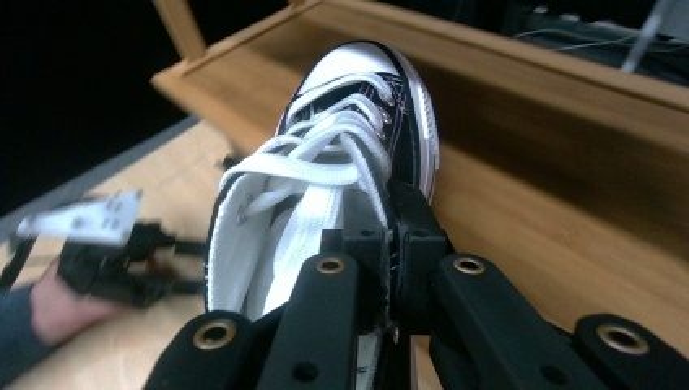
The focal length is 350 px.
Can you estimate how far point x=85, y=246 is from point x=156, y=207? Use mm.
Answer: 167 mm
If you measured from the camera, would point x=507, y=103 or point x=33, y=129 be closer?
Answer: point x=507, y=103
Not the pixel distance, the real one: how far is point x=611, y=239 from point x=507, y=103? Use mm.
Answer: 120 mm
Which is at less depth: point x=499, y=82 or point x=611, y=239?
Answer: point x=611, y=239
